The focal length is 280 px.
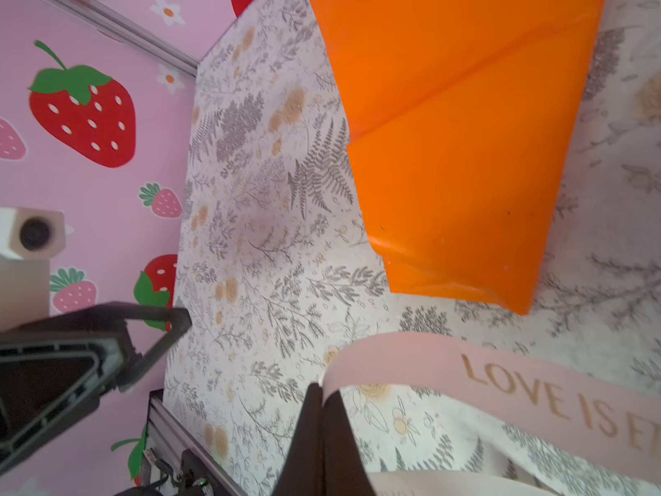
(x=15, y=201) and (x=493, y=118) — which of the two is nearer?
(x=493, y=118)

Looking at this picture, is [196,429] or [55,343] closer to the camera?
[55,343]

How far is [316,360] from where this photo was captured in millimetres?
294

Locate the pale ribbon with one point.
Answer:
(533, 387)

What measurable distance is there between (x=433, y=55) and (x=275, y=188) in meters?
0.24

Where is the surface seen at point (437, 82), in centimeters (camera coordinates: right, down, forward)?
(7.5, -10.9, 19.5)

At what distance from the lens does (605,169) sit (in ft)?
0.52

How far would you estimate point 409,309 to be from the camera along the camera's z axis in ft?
0.75

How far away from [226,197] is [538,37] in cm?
43.2

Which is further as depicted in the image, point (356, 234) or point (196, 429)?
point (196, 429)

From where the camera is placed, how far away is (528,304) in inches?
6.52

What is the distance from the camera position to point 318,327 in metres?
0.30

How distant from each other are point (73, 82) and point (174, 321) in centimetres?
62.5

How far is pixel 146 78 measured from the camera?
617 millimetres

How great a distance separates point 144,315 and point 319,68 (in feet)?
1.03

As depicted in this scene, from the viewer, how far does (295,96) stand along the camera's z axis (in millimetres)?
366

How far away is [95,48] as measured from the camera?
0.55 m

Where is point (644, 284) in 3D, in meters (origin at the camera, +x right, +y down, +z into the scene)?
(0.160, 0.017, 0.146)
